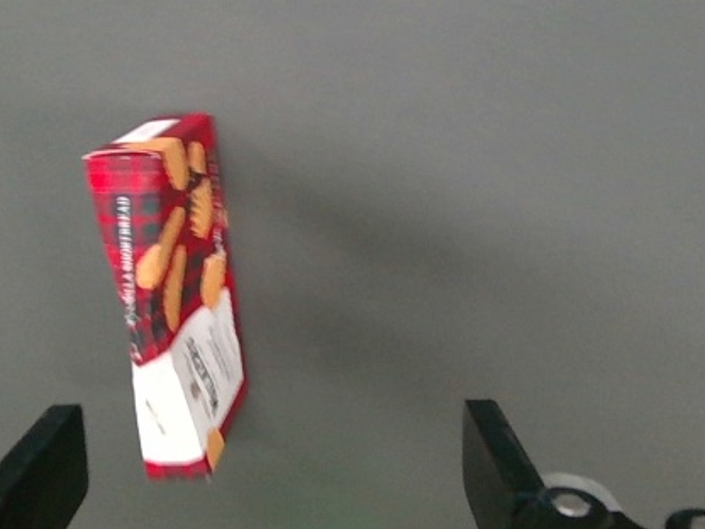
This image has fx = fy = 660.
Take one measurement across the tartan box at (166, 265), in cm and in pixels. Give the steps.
Real span: about 21.9 cm
Endpoints: (146, 123), (196, 474)
Span in the image = sqrt((196 - 146)^2 + (474 - 123)^2) = 355 px
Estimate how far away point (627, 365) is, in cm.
46.2
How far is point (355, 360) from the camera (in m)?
0.484
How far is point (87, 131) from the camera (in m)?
0.452
